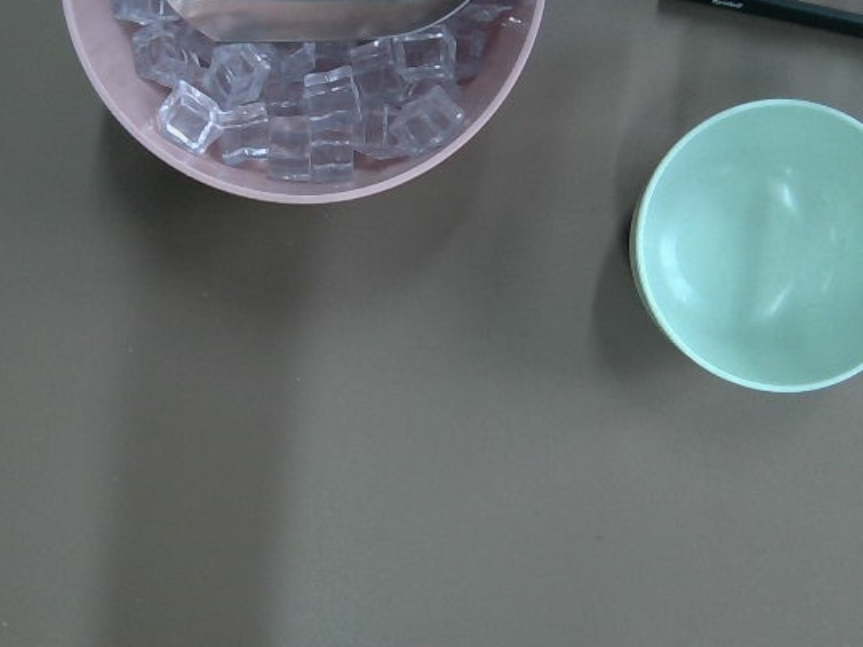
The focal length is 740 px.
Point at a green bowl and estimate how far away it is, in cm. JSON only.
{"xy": [753, 231], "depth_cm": 38.6}
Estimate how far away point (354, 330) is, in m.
0.392
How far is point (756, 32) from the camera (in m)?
0.398
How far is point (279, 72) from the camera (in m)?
0.336
